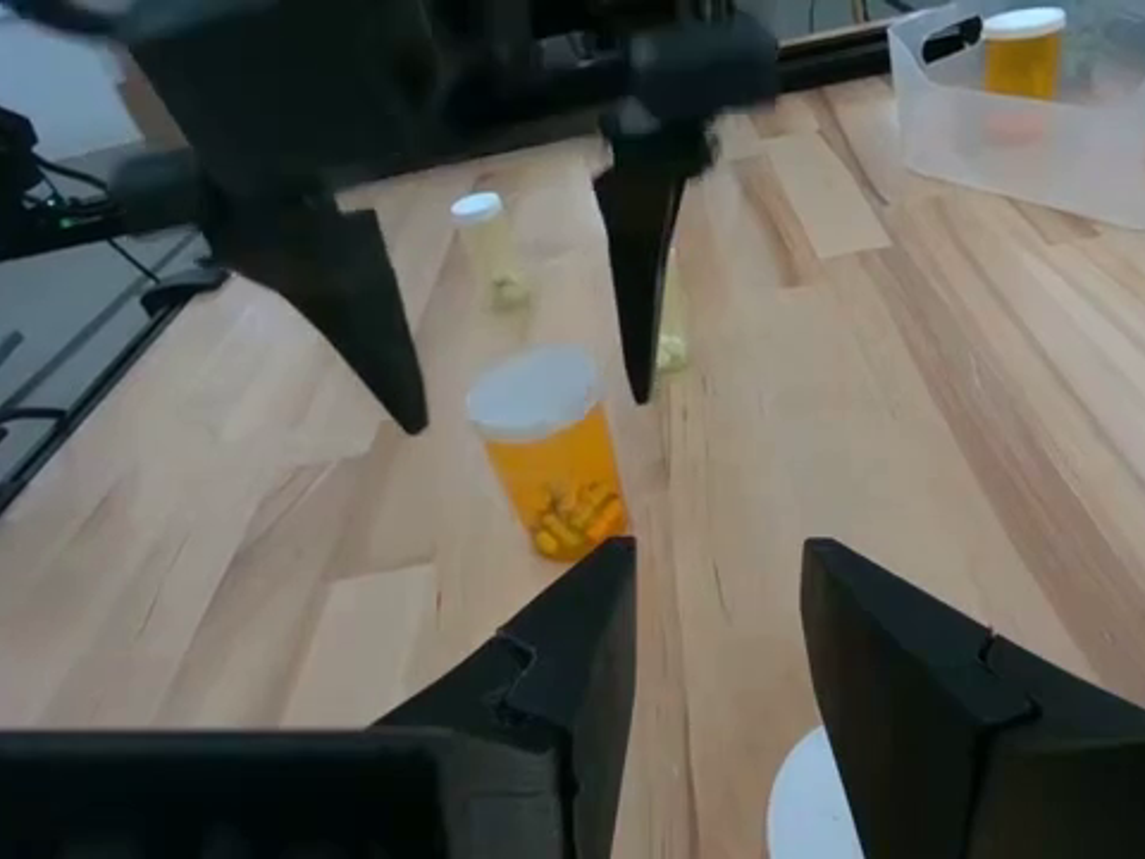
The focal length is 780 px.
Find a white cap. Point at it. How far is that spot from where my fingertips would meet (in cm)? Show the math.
Where the fingertips would meet: pixel (734, 564), depth ≈ 10.9 cm
White cap: pixel (530, 397), depth ≈ 25.0 cm
Forward = object depth - fingertip depth = 25.0 - 10.9 = 14.1 cm
Right of the fingertips ≈ -5.2 cm
Down from the fingertips ≈ -3.0 cm
Straight-line distance = √(forward² + right² + down²) = √(14.1² + (-5.2)² + (-3.0)²) = 15.3 cm
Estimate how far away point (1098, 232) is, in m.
0.390
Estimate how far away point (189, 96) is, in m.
0.142
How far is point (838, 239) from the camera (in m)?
0.436
